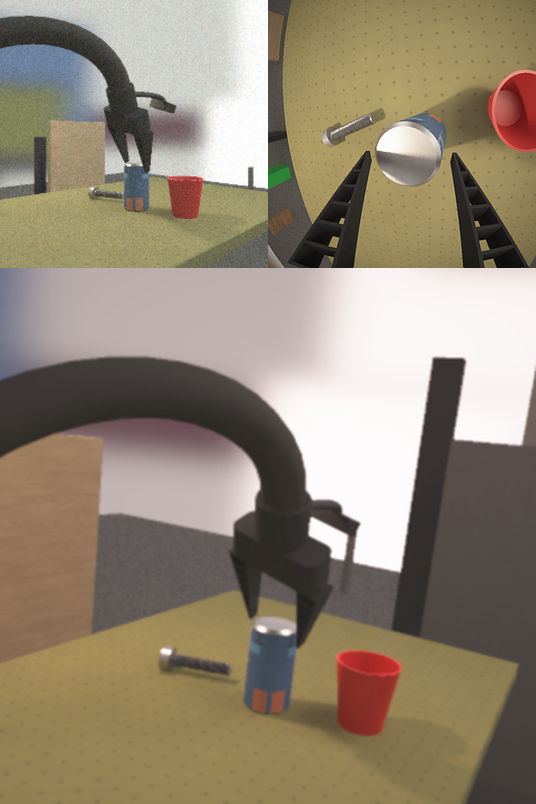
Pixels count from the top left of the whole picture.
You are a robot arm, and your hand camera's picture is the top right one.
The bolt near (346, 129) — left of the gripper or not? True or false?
true
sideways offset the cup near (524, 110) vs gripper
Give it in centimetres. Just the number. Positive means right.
17.0
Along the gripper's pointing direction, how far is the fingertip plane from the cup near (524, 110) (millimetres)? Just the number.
74
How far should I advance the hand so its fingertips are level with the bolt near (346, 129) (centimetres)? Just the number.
10.7
